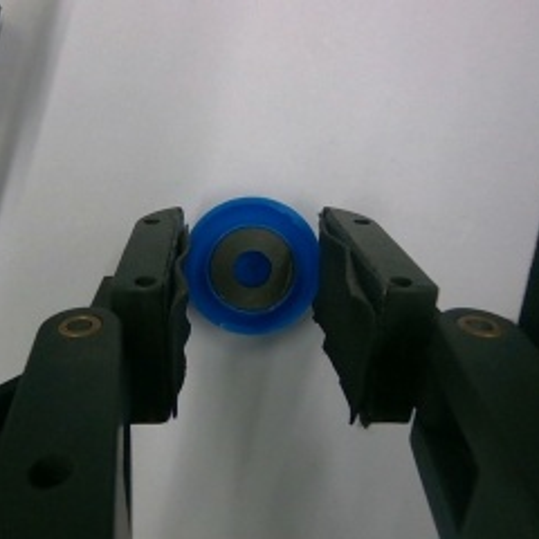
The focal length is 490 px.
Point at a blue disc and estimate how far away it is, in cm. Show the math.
Location: (250, 268)
Endpoints: (251, 198), (251, 333)
Size in pixels = 333 - 198 = 135 px
Actual size ≈ 2.7 cm
Distance = focal length * actual size / size in pixels = 490 * 2.7 / 135 = 9.8 cm
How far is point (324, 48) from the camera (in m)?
0.117
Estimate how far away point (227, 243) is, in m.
0.097
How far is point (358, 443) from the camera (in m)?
0.113
